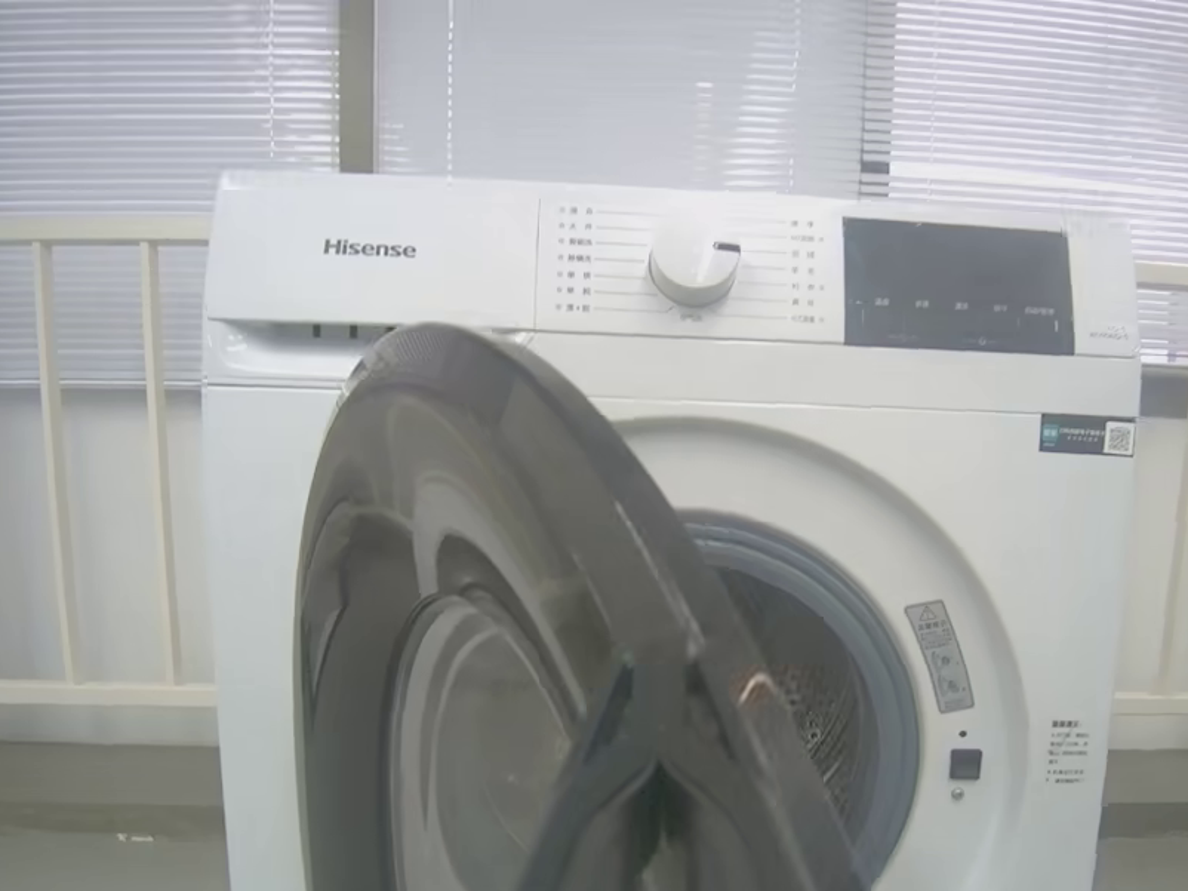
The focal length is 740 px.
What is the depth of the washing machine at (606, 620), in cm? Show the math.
Actual size ≈ 55.3 cm
Edge pixels: (214, 620), (1119, 620)
Size in the image = 1119 − 214 = 905 px
Distance = focal length × actual size / size in the image = 740 × 55.3 / 905 = 45.2 cm
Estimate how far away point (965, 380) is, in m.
0.440
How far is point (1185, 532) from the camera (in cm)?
127.8
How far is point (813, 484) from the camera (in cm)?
45.1
